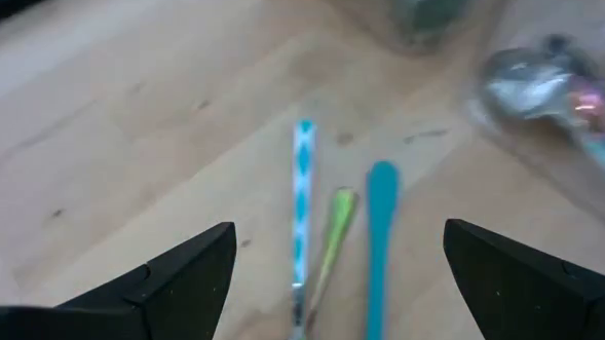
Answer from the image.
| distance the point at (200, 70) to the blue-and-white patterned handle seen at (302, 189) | 5 inches |
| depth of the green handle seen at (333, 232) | 8 inches |
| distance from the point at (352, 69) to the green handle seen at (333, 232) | 5 inches |
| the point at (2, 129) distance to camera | 9 inches |
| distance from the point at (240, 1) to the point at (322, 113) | 5 inches |
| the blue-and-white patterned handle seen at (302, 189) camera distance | 8 inches |
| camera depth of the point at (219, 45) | 10 inches |
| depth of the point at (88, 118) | 9 inches |
